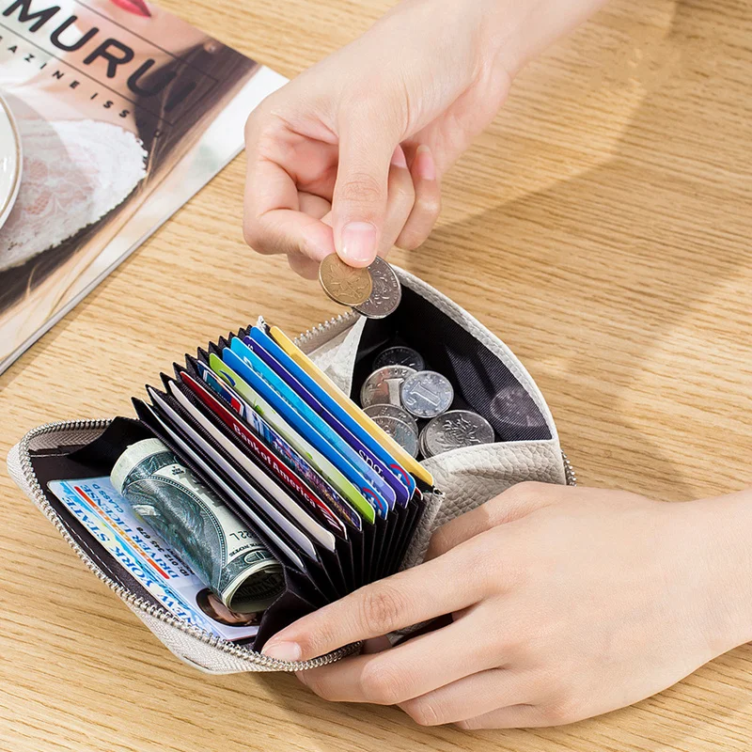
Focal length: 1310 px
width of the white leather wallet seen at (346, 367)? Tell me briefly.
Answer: Best guess: 116 millimeters.
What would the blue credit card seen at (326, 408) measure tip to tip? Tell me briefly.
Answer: It's about 78 millimeters long.
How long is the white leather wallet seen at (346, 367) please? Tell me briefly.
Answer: Estimated 179 millimeters.
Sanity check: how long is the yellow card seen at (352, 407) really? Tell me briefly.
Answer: around 76 millimeters
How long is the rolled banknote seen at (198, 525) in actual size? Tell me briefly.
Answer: 73 millimeters or so.
